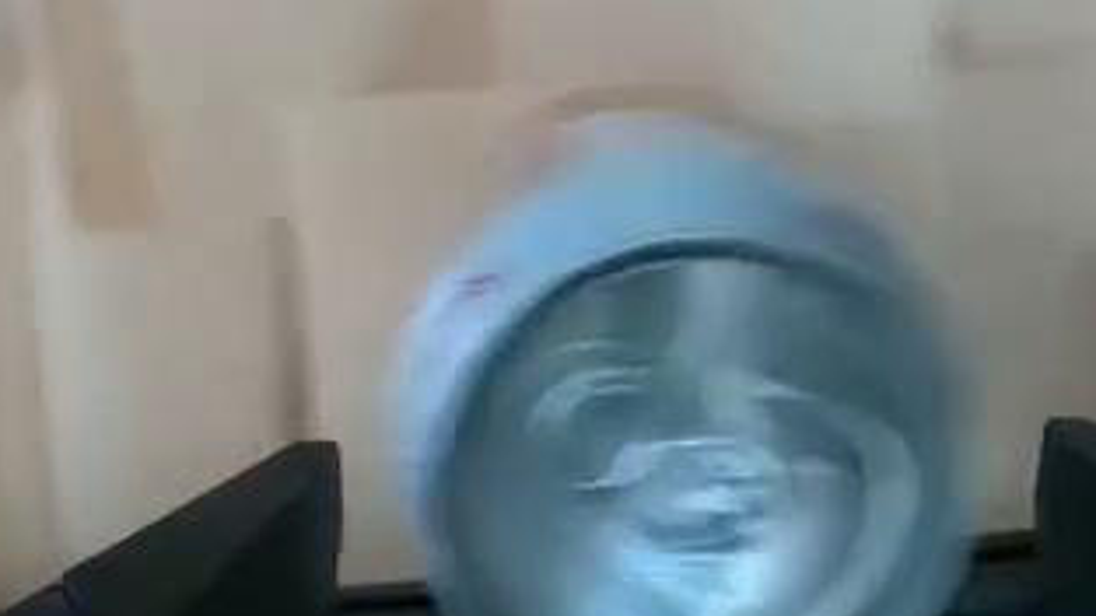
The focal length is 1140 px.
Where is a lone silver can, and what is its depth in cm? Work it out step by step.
Pixel: (684, 446)
Endpoints: (406, 517), (940, 327)
Size in the image = sqrt((940 - 406)^2 + (517 - 327)^2) = 567 px
Actual size: about 5.7 cm
Depth = focal length * actual size / size in the image = 1140 * 5.7 / 567 = 11.5 cm
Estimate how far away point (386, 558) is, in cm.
24.5
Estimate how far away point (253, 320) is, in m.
0.23
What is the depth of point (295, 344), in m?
0.23
